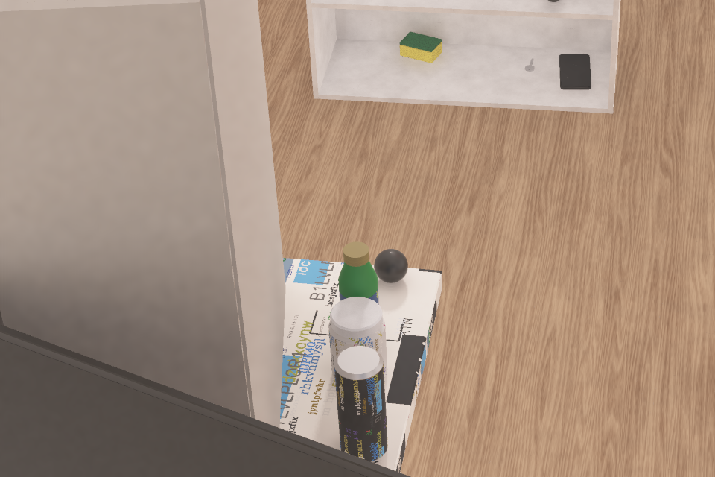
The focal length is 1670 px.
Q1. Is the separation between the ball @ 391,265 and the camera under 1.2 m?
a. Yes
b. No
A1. b

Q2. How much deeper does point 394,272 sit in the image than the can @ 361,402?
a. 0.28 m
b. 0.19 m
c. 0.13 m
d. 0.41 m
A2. a

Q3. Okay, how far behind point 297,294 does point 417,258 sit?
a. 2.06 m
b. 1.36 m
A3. b

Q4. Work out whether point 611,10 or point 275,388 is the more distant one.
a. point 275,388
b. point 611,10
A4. b

